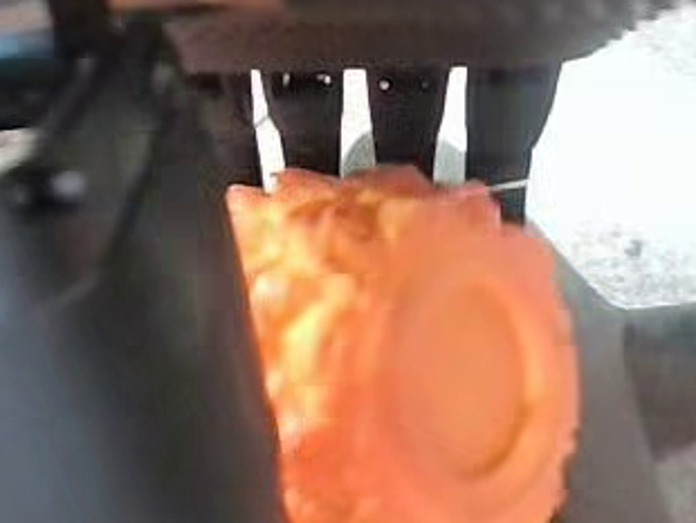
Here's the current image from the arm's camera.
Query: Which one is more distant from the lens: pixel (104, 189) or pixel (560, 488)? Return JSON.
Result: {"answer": "pixel (560, 488)"}
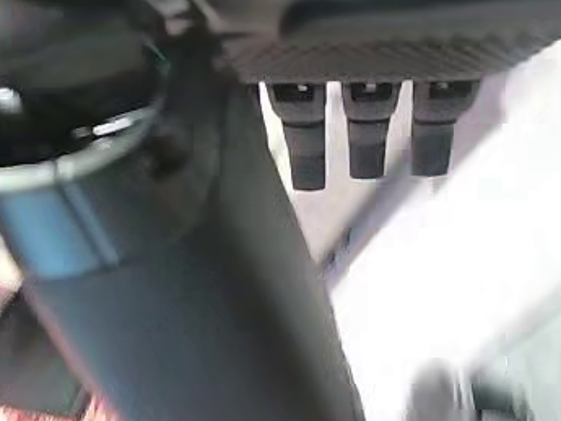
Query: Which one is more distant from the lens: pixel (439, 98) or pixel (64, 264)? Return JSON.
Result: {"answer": "pixel (439, 98)"}
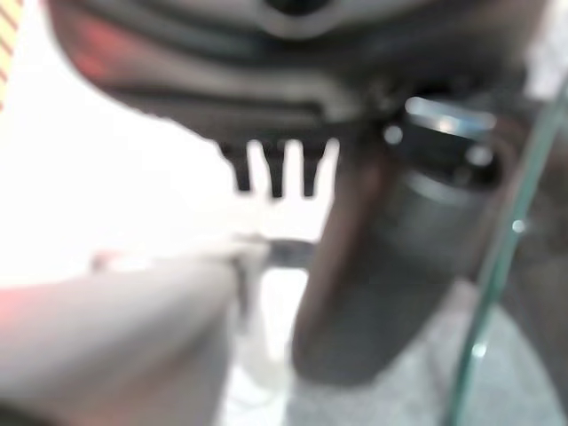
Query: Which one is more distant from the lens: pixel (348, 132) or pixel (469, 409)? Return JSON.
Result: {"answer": "pixel (469, 409)"}
